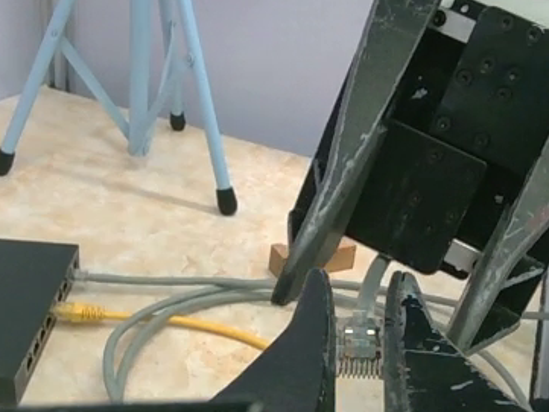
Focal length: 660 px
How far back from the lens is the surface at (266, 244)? 64 centimetres
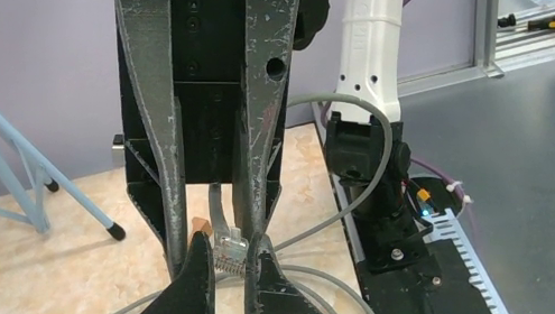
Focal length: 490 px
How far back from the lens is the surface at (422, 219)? 61 centimetres
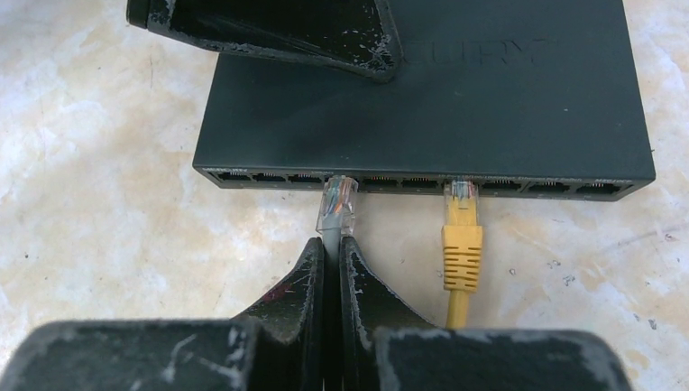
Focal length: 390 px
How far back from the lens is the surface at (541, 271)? 14 centimetres
